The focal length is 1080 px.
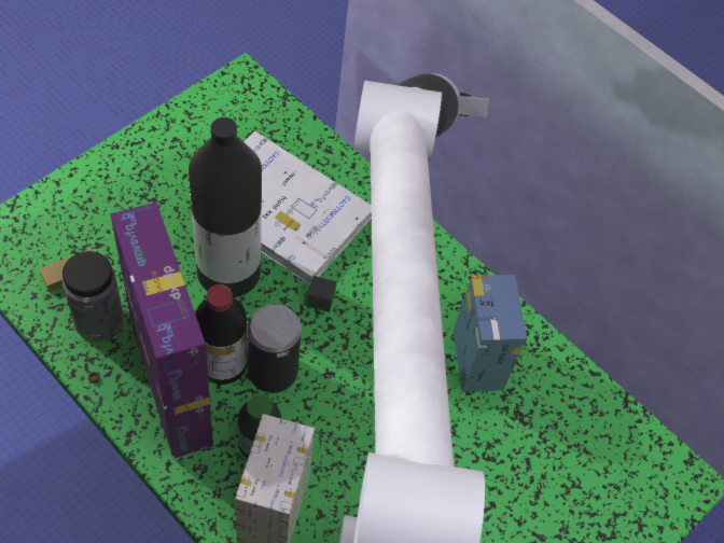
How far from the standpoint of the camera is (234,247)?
1.36 meters

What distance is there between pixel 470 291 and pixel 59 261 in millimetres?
554

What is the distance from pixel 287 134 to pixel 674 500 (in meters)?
0.75

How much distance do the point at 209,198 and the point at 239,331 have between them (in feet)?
0.54

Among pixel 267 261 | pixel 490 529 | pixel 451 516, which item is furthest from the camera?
pixel 267 261

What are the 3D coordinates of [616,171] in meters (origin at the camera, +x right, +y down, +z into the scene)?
(0.368, -0.144, 1.577)

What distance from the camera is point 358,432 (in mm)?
1375

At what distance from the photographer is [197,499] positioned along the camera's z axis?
1.31 m

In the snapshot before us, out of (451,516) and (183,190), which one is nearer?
(451,516)

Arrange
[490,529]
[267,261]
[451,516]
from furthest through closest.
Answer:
[267,261] > [490,529] > [451,516]

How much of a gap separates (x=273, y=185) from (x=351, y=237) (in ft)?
0.44

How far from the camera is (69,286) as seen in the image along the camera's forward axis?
1.30 metres

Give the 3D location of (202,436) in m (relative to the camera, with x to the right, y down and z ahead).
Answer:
(-0.195, 0.202, 1.310)

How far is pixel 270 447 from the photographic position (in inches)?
46.67

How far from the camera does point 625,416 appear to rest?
142.1 centimetres

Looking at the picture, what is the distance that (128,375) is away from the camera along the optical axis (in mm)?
1388

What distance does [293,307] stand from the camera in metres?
1.46

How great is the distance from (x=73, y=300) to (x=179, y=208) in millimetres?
265

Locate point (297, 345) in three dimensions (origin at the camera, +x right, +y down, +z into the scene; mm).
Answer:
(-78, 90, 1315)

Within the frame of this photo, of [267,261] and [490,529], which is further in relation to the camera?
[267,261]

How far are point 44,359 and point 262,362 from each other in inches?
11.76

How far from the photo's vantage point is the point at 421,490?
699 mm
